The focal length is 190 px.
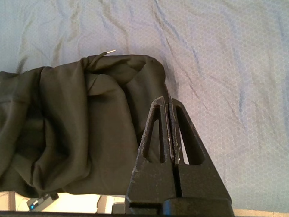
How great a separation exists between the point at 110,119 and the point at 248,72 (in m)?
0.263

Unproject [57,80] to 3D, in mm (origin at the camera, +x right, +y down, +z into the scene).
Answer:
(-177, -56, 395)

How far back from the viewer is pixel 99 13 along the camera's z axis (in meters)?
0.436

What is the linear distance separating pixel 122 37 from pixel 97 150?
0.795 feet

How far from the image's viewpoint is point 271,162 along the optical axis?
12.31 inches

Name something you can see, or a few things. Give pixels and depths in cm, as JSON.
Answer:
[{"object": "hoodie", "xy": [61, 121], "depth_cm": 39.6}]

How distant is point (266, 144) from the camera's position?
31.6cm

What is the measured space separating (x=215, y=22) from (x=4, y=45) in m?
0.545

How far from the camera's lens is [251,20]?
33.1 centimetres

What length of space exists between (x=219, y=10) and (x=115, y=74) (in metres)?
0.228

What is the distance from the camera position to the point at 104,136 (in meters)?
0.377

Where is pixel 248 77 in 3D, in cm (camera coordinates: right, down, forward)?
(18.0, -5.3, 32.8)

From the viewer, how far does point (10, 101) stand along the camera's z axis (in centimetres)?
36.6

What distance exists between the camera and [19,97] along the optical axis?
1.224ft

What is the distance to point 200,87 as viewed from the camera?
356mm
